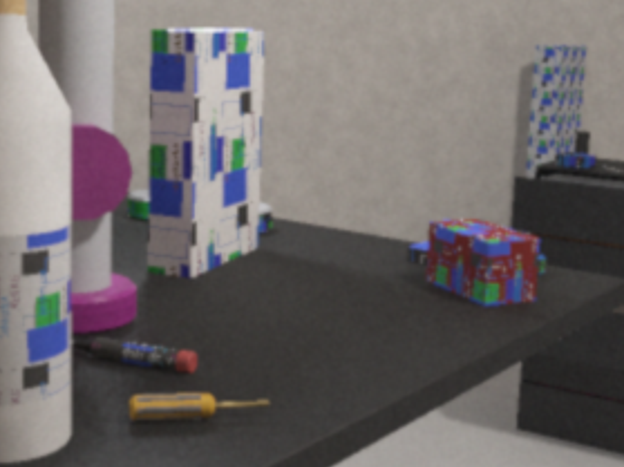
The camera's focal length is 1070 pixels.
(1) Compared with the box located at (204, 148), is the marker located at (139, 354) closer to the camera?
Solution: Yes.
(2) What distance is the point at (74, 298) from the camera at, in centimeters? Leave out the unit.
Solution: 100.1
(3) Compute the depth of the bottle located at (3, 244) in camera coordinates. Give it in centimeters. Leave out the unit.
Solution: 69.4
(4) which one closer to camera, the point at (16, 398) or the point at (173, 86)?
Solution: point at (16, 398)
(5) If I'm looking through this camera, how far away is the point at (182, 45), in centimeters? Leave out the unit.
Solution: 118.6
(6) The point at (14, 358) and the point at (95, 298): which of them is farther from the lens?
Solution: point at (95, 298)
